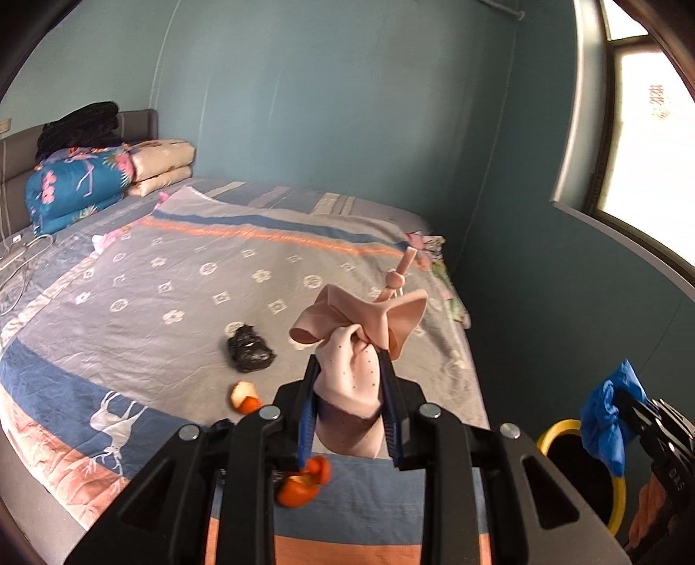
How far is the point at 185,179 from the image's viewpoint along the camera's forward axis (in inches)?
63.45

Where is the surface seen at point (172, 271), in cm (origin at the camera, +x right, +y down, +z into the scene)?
(-45.6, -6.2, 58.3)

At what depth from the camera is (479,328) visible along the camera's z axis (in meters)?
1.23

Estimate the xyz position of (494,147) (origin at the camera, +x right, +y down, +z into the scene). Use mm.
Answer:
(940, -947, 1339)

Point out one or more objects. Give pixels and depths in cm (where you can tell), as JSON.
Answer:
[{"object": "crumpled black bag", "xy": [250, 350], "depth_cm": 40.6}, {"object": "knotted pink bag", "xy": [361, 339], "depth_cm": 11.2}, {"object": "window", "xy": [643, 131]}, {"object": "yellow-rimmed bin", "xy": [582, 470]}, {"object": "bedspread", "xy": [130, 313], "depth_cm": 44.0}, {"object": "orange peel", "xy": [244, 397], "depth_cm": 35.5}]

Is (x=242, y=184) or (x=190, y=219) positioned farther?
(x=242, y=184)

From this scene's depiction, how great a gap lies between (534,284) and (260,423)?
3.493ft

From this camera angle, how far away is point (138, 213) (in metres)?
0.94

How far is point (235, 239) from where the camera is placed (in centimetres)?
76.5

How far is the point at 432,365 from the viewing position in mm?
495

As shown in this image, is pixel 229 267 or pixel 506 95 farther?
pixel 506 95

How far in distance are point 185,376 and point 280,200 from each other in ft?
3.86

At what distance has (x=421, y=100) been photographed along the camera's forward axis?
4.198ft

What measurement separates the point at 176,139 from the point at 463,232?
7.402ft

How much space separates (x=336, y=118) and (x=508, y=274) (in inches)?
52.99

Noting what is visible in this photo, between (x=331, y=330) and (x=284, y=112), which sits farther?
(x=284, y=112)

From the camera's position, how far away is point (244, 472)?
5.4cm

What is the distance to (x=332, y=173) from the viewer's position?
5.305 feet
